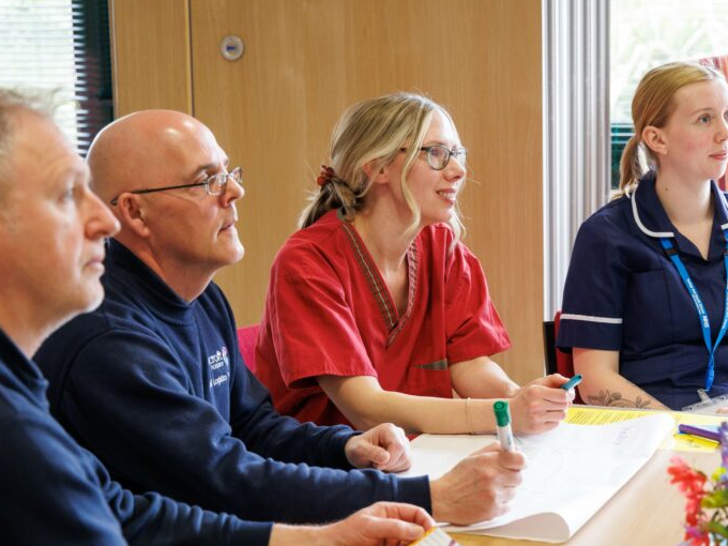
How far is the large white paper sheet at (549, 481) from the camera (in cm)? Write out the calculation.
Endpoints: (411, 463), (671, 437)
True span ≈ 38.0 cm
Apparent span = √((671 − 411)² + (463 − 437)²) = 261 px
Focal length ≈ 1200 px
Depth = focal length × true span ÷ apparent span = 1200 × 38.0 ÷ 261 = 174.7 cm
